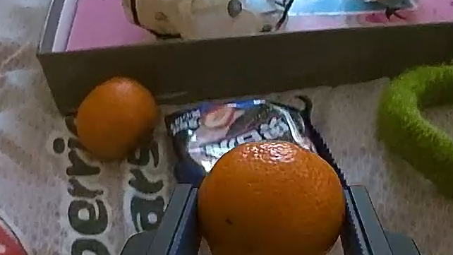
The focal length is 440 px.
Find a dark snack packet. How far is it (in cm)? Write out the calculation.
Pixel: (204, 130)
Endpoints: (174, 149), (308, 116)
Size in pixels = √((308 - 174)² + (149 - 116)²) = 138 px
True size ≈ 5.7 cm
Distance from the camera = focal length · true size / size in pixels = 440 · 5.7 / 138 = 18.2 cm
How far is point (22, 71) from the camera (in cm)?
21.6
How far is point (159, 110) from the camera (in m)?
0.207
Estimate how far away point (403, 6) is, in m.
0.286
